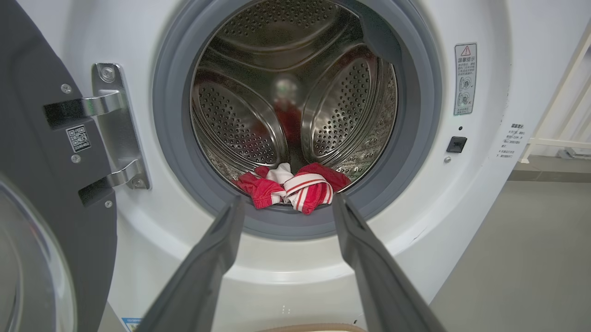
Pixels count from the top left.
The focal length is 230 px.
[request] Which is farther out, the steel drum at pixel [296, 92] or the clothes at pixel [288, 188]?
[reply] the steel drum
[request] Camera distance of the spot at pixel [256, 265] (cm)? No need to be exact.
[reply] about 35 cm
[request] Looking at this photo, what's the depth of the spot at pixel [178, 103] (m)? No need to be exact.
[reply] about 0.24 m
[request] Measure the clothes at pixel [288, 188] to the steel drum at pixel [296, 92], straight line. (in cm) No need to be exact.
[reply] about 29 cm
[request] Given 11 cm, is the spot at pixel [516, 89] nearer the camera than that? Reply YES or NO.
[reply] NO
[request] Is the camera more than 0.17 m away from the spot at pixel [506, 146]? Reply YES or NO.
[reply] YES
